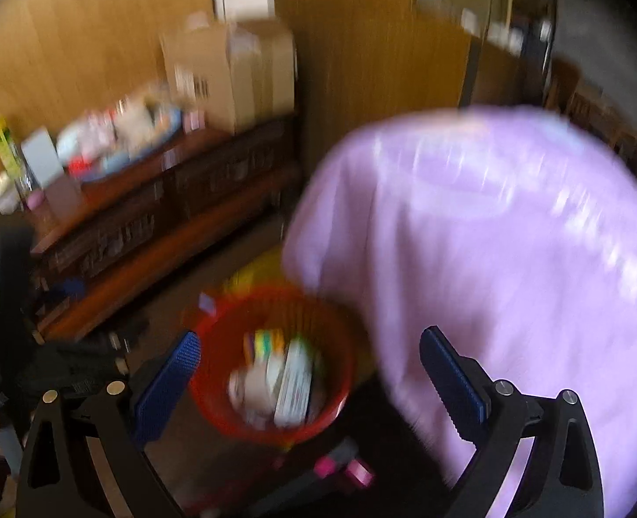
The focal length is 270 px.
Depth estimate for point 476,163, please. I need it in cm. About 25.9 centimeters.
Range to point 145,141? I need it in cm. About 46.0 centimeters.
Find the distance between point 363,240 and the camera. I need it in cm. About 26.8 centimeters.
In the actual world, point 145,141 is how far from point 177,468? I need it in cm. About 76.8 centimeters.
I'd like the distance from the camera to point 177,468. I need it in cm. About 44.5 centimeters.
Which lies at the greater depth: point 282,306 or point 175,444? Point 175,444.
What depth does the camera see point 144,236 at? I need it in cm. About 50.5 centimeters.
What is the direct line distance between point 363,240 and point 476,163? I need it in cm. About 16.3 centimeters.
